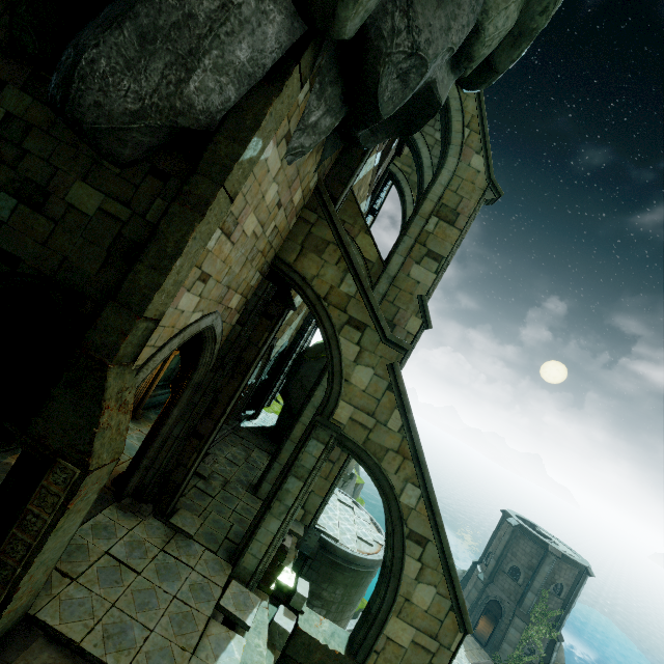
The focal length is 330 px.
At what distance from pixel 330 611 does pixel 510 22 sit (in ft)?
63.6

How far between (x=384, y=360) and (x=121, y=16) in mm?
8122

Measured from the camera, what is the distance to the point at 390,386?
29.9ft

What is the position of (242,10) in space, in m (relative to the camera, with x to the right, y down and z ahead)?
(-1.27, -4.54, 4.69)

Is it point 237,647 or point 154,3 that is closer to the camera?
point 154,3

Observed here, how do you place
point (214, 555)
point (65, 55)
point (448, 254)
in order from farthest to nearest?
point (448, 254), point (214, 555), point (65, 55)

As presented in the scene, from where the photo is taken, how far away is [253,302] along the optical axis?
9328 millimetres

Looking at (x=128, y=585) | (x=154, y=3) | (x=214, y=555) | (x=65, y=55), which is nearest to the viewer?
(x=154, y=3)

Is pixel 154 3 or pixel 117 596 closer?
pixel 154 3

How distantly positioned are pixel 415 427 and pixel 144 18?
9.46 metres

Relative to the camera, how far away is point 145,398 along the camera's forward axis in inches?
535

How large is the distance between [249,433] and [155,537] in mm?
10525

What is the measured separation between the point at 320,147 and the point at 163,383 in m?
13.4

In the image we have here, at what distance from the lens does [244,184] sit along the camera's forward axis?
5.91 metres

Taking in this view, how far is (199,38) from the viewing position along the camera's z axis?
15.2 feet

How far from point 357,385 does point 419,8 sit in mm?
7976

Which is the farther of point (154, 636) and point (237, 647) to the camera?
point (237, 647)

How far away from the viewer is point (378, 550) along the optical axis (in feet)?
48.1

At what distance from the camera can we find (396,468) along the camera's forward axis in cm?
897

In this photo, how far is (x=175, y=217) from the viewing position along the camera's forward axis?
5285 mm

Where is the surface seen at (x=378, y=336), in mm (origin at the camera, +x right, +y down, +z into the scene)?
(1281, 130, 9211)

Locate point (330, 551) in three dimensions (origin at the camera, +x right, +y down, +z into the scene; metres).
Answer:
(-0.06, 8.55, 12.94)

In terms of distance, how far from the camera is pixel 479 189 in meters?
13.8
